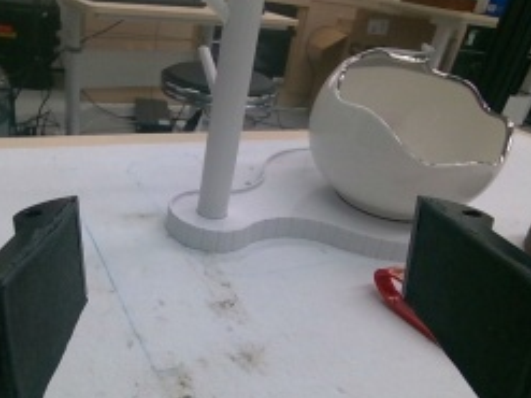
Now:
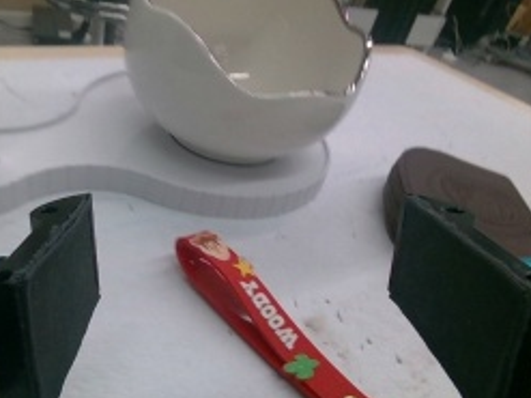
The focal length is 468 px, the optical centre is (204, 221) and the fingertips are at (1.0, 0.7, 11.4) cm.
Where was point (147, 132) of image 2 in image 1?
[322, 194]
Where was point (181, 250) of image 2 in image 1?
[379, 279]
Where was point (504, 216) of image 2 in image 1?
out of view
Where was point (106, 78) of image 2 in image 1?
[277, 155]
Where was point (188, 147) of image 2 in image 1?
[358, 206]
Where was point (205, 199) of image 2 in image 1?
[382, 245]
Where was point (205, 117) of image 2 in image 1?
[383, 181]
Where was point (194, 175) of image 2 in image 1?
[370, 227]
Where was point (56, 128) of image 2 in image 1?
[256, 190]
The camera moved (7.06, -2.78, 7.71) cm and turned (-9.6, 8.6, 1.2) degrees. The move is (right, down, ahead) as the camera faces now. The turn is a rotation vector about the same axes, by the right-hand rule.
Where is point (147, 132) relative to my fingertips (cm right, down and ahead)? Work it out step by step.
In image 1: (322, 194)
Lens distortion: small
With the camera's turn undone = (322, 194) rotated by (9.6, -8.6, -1.2) degrees = (250, 114)
Parallax in x = 250 − 147 = 103 px
Pixels from centre = 250 − 204 = 46 px
Depth = (focal length × move right − pixels from centre × move ahead) / parallax = (468 × 7.06 − 46 × 7.71) / 103 = (3304.08 − 354.66) / 103 = 2949.42 / 103 = 28.6 cm
Right of the camera = (x − centre x) × depth / focal length = (147 − 204) × 28.6 / 468 = -3.5 cm
Down from the camera = (y − centre y) × depth / focal length = (132 − 221) × 28.6 / 468 = -5.4 cm
Offset = (right, down, depth) − fingertips = (-3.5, -5.4, 28.6) − (1.0, 0.7, 11.4) = (-4.5, -6.1, 17.2) cm
Between the fingers? no
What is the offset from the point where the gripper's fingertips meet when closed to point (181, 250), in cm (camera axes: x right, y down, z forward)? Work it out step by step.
In image 1: (379, 279)
Lens distortion: small
With the camera's turn undone = (379, 279) rotated by (9.6, -8.6, -1.2) degrees = (302, 197)
Parallax in x = 302 − 181 = 121 px
Pixels from centre = 302 − 204 = 98 px
Depth = (focal length × move right − pixels from centre × move ahead) / parallax = (468 × 7.06 − 98 × 7.71) / 121 = (3304.08 − 755.58) / 121 = 2548.5 / 121 = 21.1 cm
Right of the camera = (x − centre x) × depth / focal length = (181 − 204) × 21.1 / 468 = -1.0 cm
Down from the camera = (y − centre y) × depth / focal length = (250 − 221) × 21.1 / 468 = 1.3 cm
Offset = (right, down, depth) − fingertips = (-1.0, 1.3, 21.1) − (1.0, 0.7, 11.4) = (-2.0, 0.6, 9.7) cm
Between the fingers? no
